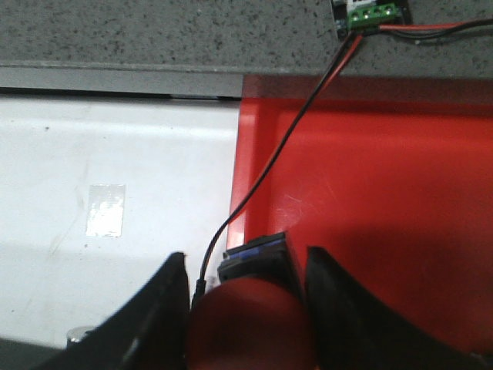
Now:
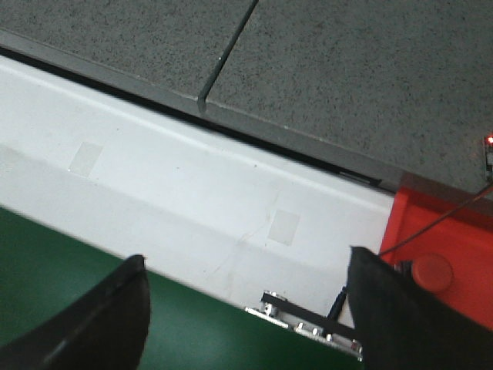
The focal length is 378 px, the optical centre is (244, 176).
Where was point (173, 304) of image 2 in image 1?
out of view
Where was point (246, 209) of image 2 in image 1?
[48, 200]
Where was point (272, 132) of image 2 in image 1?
out of view
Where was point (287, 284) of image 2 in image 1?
[127, 294]
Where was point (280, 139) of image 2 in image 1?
[15, 84]
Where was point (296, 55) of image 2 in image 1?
out of view
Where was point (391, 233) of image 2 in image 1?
[244, 177]
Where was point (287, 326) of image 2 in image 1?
out of view
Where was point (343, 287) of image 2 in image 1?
[200, 280]
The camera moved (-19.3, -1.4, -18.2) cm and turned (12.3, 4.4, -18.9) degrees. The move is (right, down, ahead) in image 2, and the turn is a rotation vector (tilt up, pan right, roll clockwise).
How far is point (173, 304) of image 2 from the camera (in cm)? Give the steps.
Same point in image 1: out of view, so can't triangulate
Depth by eye ≈ 36.8 cm
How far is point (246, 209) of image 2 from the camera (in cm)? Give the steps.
Same point in image 1: (48, 200)
Lens distortion: small
Without the rotation = (48, 200) rotated by (-12.3, -4.4, 18.9) degrees = (-5, 210)
Shift in x = -5 - 246 = -251 px
Pixels from centre = -5 - 244 = -249 px
Depth = (focal length * move right - pixels from centre * move ahead) / shift = (378 * (-19.3) - (-249) * (-18.2)) / (-251) = (-7295.4 - 4531.8) / (-251) = -11827.2 / (-251) = 47.1 cm
